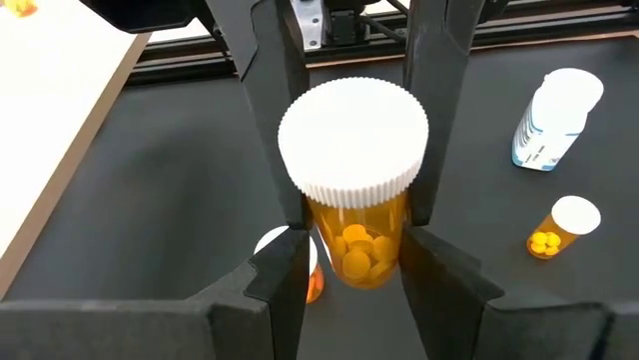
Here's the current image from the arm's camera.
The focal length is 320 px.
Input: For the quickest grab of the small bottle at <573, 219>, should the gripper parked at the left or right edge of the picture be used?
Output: right
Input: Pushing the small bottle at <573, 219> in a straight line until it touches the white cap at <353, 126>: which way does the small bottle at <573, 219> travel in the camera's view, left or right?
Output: left
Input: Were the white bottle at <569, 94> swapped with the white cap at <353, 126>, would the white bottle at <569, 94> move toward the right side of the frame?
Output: no
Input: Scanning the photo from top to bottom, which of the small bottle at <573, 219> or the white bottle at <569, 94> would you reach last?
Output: the small bottle
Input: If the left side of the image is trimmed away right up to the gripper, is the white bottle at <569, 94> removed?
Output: no
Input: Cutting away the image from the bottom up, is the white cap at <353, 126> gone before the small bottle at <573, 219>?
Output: no
